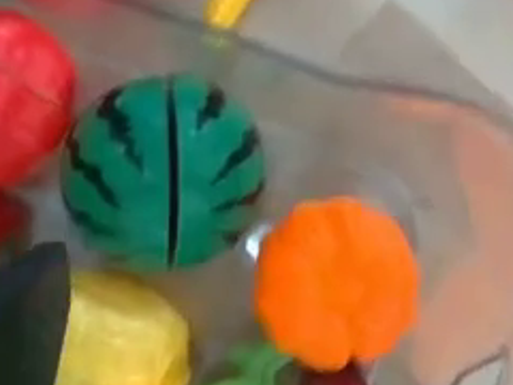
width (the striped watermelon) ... 2 inches
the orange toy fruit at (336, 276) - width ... 2 inches
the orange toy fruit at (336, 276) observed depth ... 8 inches
